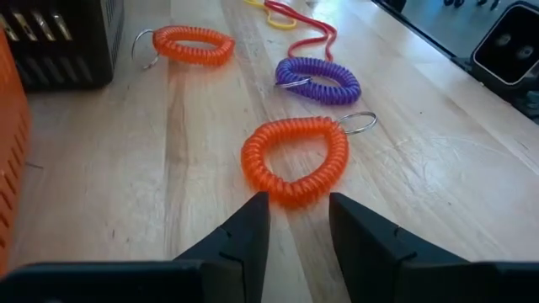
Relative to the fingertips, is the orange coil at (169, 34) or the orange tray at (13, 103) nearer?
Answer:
orange tray
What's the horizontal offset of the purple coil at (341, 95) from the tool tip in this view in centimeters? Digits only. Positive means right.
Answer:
3.2
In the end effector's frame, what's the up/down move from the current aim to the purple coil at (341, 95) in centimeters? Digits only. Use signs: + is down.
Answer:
-3.3
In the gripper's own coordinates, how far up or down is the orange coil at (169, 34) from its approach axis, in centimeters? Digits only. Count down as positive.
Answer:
-6.8
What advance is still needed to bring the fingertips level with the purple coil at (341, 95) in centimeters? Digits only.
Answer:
7.0
